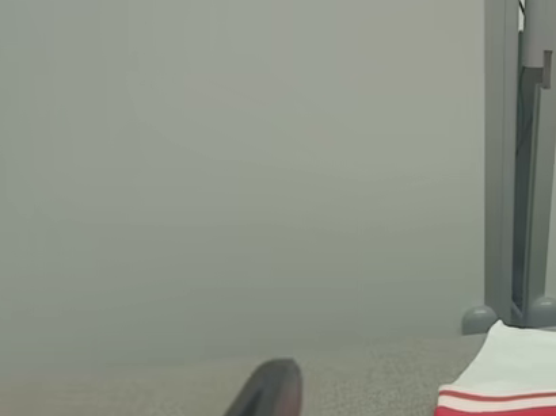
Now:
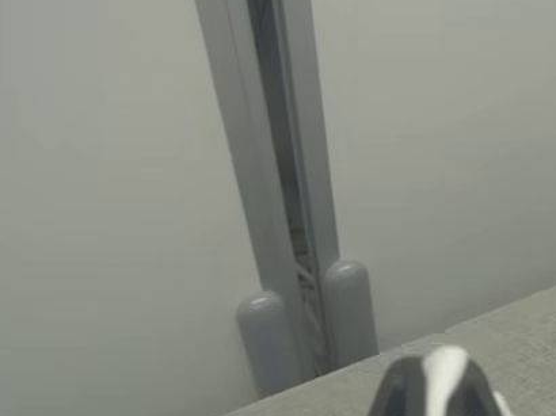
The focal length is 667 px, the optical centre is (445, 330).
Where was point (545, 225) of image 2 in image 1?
out of view
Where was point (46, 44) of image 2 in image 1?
[394, 124]
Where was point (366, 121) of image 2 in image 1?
out of view
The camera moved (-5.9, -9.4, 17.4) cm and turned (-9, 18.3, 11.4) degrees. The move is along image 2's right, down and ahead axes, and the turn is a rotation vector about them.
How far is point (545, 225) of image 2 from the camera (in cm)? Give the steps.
In image 1: out of view, so can't triangulate
Estimated depth ≈ 67.0 cm
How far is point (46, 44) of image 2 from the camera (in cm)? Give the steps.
In image 1: (394, 124)
Lens distortion: too large to triangulate
Estimated depth ≈ 38.0 cm
